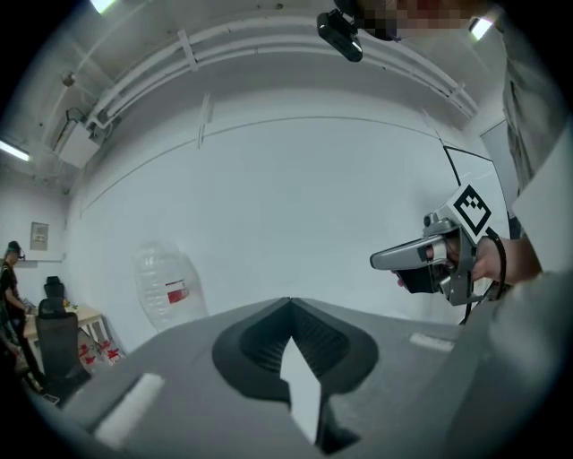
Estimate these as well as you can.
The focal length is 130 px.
Tell me how far it is between the spot at pixel 295,176 and the spot at pixel 215,178.
[A] 502 millimeters
[B] 294 millimeters
[C] 857 millimeters
Answer:
[A]
What's the distance from my viewpoint to the spot at pixel 295,176?
[A] 764 millimeters
[B] 1573 millimeters
Answer:
[A]
What's the distance from my viewpoint to the spot at pixel 406,180?
[A] 785 millimeters
[B] 2604 millimeters
[C] 1429 millimeters
[D] 431 millimeters
Answer:
[A]
In this picture, how far from the camera is the spot at pixel 389,168?
[A] 2313 millimeters
[B] 1353 millimeters
[C] 791 millimeters
Answer:
[C]
What distance separates the spot at pixel 215,178 from the camera?
[A] 1258 millimeters
[B] 2090 millimeters
[C] 758 millimeters
[D] 3471 millimeters
Answer:
[C]
